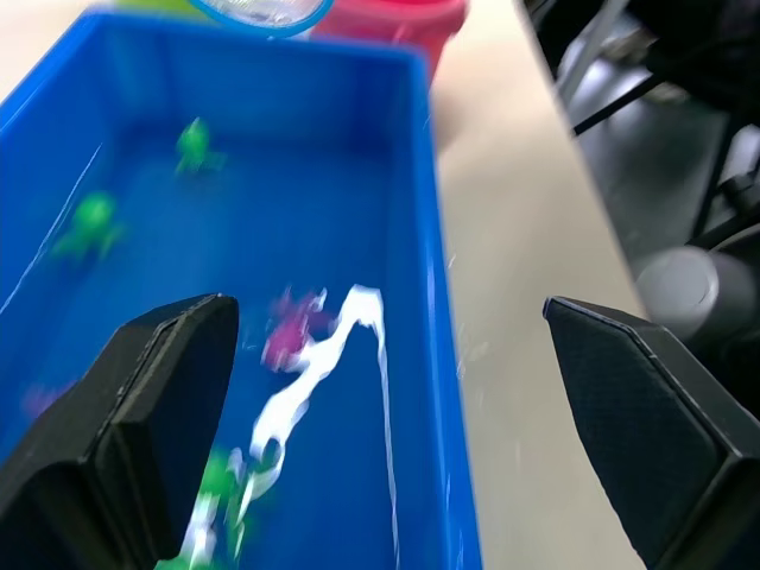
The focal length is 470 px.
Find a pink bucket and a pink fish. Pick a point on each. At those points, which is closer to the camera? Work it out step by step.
Pink bucket: at (423, 24), depth ≈ 29.0 cm
Pink fish: at (302, 317), depth ≈ 22.6 cm
Depths: 22.6 < 29.0
Answer: pink fish
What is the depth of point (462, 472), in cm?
14.0
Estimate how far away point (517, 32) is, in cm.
51.0
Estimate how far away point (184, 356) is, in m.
0.07
